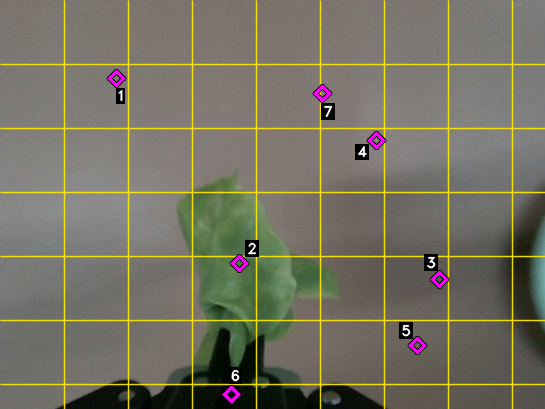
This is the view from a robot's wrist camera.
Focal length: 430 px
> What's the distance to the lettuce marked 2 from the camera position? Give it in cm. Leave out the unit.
16.1
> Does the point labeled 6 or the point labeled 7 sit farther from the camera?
point labeled 7
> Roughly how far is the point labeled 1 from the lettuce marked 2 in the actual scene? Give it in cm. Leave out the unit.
32.6
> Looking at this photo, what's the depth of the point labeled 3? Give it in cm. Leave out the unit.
41.8
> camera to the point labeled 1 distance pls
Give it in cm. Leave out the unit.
41.5
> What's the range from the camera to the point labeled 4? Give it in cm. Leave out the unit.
41.7
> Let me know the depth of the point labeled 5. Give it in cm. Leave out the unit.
41.9
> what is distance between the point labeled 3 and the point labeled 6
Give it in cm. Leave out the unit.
34.0
